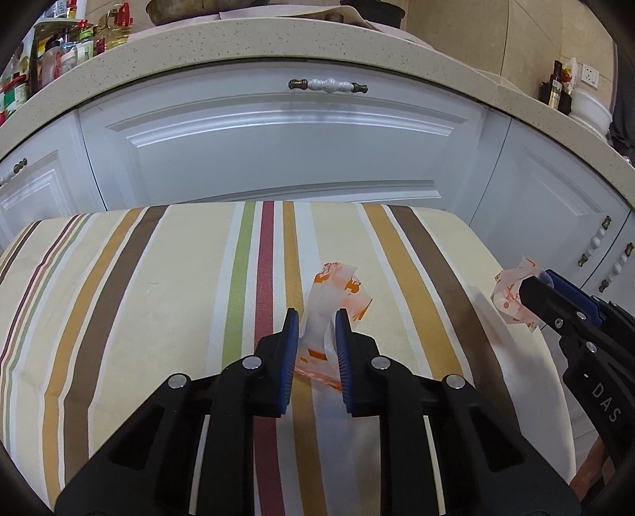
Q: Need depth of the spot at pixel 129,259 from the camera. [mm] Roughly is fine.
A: approximately 180 millimetres
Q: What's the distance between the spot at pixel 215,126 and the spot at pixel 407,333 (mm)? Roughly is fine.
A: approximately 347 millimetres
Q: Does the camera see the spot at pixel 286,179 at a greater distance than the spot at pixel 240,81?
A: yes
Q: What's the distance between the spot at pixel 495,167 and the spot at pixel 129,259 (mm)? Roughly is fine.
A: approximately 693 millimetres
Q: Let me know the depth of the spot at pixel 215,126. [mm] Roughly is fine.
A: approximately 294 millimetres
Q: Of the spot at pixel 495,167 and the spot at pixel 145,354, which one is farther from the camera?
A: the spot at pixel 495,167
